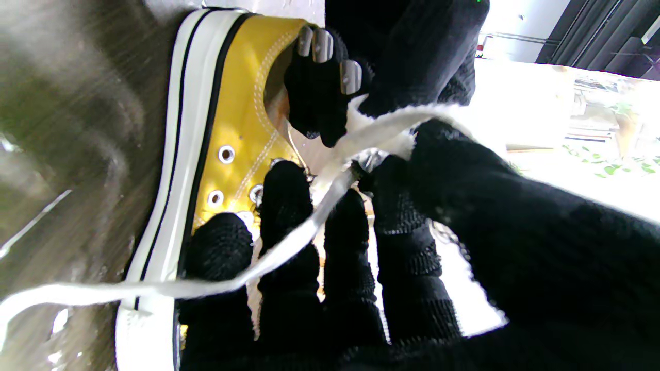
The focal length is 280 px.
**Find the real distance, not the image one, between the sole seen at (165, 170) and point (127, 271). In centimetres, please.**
My estimate is 6.0 centimetres.

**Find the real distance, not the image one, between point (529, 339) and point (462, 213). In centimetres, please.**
My estimate is 2.7 centimetres.

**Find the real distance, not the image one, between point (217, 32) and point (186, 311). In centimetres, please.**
My estimate is 13.2 centimetres.

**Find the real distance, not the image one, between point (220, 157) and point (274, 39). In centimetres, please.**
My estimate is 6.8 centimetres.

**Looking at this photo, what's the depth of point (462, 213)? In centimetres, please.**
Somewhere near 6.5 centimetres.

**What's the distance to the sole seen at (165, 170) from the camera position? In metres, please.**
I'd estimate 0.155 metres.

